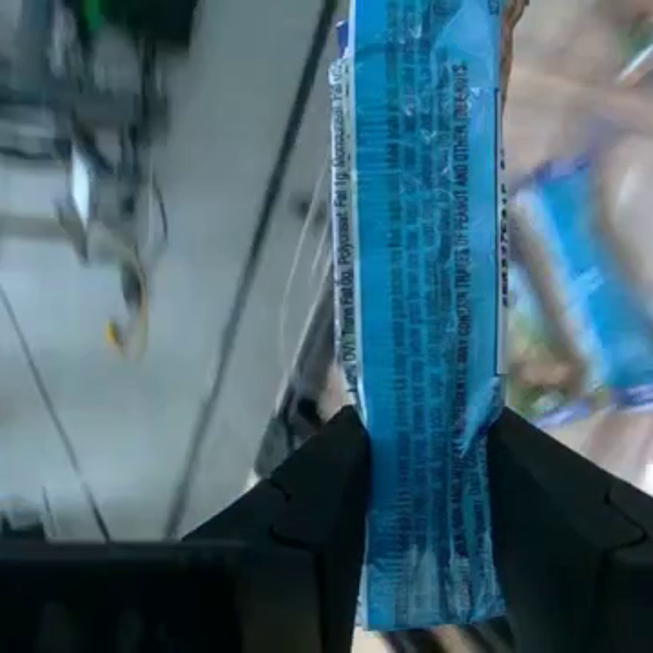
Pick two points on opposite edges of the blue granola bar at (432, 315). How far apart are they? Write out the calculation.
Real span ≈ 2.6 cm
Endpoints: (338, 317), (503, 314)
Apparent span = √((503 - 338)² + (317 - 314)²) = 165 px
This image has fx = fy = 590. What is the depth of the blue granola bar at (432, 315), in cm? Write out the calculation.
Distance = focal length · real span / apparent span = 590 · 2.6 / 165 = 9.3 cm
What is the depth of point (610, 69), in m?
0.29
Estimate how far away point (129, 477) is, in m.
3.20
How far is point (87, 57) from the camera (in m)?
2.74
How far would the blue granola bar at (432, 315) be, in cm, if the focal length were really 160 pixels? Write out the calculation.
Distance = focal length · real span / apparent span = 160 · 2.6 / 165 = 2.5 cm
